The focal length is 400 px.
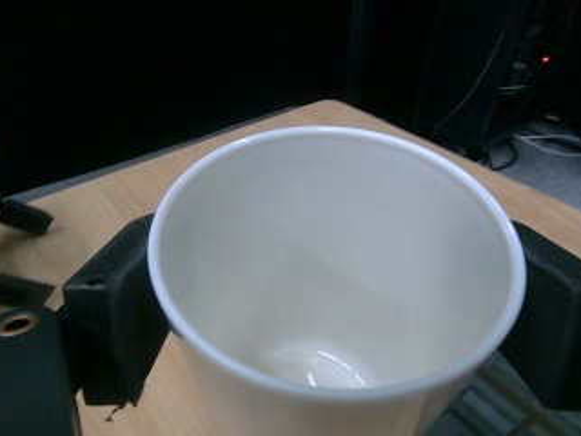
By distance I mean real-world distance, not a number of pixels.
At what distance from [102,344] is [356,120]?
0.536m

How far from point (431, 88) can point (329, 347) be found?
56.13 inches

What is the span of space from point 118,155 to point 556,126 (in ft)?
6.126

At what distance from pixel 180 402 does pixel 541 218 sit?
372 millimetres

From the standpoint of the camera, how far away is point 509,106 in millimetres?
1574

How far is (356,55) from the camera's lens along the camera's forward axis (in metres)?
1.392

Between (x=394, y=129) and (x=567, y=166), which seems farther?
(x=567, y=166)

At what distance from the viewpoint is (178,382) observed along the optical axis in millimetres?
254

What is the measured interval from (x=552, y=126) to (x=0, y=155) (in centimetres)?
209.1

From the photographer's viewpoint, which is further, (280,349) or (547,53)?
(547,53)

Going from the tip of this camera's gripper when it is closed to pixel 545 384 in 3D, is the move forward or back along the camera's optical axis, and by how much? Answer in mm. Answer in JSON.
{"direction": "back", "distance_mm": 40}

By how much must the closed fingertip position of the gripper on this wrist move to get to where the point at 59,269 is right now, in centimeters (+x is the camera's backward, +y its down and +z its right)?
(-22.1, 3.8, -20.6)

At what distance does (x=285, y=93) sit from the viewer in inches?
51.02

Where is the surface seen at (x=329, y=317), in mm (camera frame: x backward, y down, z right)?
(-137, 34, 13)

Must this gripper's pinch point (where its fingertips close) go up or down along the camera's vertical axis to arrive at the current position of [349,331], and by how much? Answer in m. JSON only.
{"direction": "down", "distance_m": 0.033}

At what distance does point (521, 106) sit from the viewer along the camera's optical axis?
62.94 inches

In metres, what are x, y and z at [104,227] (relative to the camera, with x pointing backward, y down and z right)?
(-0.374, 0.010, -0.179)

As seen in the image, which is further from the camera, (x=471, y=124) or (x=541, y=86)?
(x=541, y=86)

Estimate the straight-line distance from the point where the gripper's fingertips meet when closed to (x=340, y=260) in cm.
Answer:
1.6

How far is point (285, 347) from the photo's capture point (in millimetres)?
140

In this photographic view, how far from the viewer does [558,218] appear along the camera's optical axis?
0.397 meters

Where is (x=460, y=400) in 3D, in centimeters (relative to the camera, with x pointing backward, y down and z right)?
(-22.6, 10.4, 9.6)

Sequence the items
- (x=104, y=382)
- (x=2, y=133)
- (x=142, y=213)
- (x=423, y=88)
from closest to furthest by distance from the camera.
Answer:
(x=104, y=382)
(x=142, y=213)
(x=2, y=133)
(x=423, y=88)

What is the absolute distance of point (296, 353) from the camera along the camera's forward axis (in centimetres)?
14.0

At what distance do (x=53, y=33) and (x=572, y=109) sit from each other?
179.6 centimetres

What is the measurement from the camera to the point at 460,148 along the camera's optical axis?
4.882 ft

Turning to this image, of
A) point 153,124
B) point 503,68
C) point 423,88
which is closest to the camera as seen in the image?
point 153,124
